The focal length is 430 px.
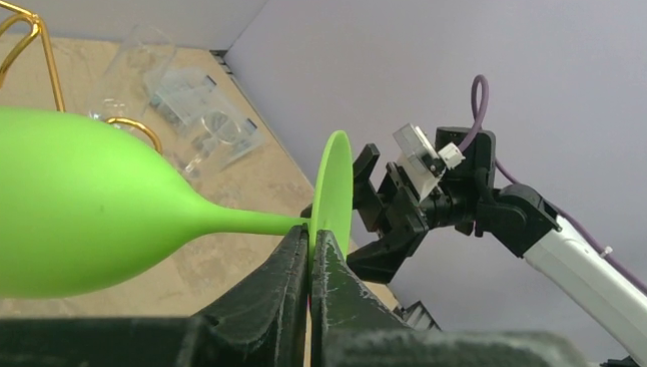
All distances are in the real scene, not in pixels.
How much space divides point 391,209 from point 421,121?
0.417 m

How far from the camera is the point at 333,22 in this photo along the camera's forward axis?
906 millimetres

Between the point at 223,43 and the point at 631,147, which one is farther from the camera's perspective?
the point at 223,43

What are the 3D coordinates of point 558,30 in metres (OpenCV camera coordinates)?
(0.400, -0.259, 0.705)

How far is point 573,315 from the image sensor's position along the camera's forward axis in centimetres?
77.4

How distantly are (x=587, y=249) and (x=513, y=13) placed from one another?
462 mm

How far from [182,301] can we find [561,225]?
469mm

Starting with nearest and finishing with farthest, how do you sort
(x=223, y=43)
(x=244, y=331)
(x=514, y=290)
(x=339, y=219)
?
(x=244, y=331)
(x=339, y=219)
(x=514, y=290)
(x=223, y=43)

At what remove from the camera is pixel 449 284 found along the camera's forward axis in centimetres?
88.5

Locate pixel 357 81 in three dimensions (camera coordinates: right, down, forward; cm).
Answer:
(7.2, -21.5, 90.2)

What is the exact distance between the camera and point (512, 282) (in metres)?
0.818

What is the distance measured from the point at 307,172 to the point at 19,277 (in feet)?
2.894

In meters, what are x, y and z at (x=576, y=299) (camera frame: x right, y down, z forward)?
(0.282, 0.129, 0.473)

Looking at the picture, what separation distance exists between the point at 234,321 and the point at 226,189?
2.274 ft

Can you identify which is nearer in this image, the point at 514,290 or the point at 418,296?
the point at 514,290

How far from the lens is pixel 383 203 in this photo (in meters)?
0.508

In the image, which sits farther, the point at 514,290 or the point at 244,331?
the point at 514,290

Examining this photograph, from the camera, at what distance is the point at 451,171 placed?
0.501m

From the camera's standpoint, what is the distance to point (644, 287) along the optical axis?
0.457 metres

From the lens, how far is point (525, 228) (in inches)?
18.52

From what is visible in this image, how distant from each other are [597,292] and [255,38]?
33.62 inches

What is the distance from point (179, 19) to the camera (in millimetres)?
855

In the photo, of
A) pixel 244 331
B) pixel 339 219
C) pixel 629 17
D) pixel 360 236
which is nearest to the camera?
pixel 244 331
